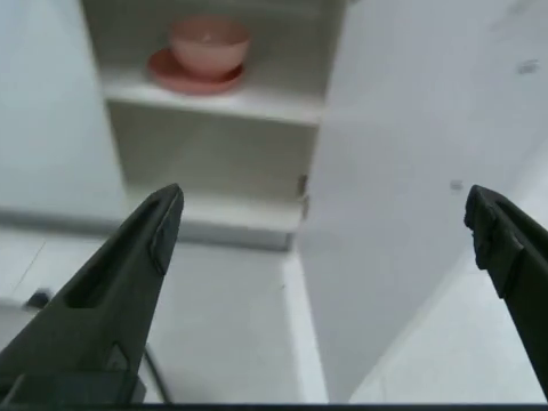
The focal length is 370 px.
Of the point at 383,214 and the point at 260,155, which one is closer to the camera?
the point at 383,214

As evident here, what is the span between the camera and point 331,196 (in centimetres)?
61.1

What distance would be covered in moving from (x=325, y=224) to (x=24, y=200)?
1.975 feet

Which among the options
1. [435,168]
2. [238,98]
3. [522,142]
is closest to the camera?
[522,142]

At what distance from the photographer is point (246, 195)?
84.1cm

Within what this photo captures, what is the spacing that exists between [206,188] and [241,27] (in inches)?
13.75

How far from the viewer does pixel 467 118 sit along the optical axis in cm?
28.2

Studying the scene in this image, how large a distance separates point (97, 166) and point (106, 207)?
0.110 metres

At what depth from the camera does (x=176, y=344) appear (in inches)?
28.90

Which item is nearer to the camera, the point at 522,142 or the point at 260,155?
the point at 522,142

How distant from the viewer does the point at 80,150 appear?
674 mm

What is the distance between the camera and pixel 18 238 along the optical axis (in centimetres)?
86.5

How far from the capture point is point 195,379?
695 mm

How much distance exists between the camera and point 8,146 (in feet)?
2.214

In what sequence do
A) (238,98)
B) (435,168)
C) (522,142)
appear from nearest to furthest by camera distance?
1. (522,142)
2. (435,168)
3. (238,98)

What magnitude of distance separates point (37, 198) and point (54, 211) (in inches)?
1.66

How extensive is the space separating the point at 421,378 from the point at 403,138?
1.880 feet

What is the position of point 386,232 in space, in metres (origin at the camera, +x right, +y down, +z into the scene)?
(0.134, 0.032, 0.426)

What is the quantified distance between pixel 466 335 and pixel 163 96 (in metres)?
0.789

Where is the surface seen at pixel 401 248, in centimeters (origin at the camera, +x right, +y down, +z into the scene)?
(14.1, 4.8, 39.6)

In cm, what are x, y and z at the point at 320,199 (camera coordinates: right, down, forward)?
(8.8, -1.0, 67.6)

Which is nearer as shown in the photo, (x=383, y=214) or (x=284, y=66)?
(x=383, y=214)

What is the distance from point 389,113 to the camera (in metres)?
0.403
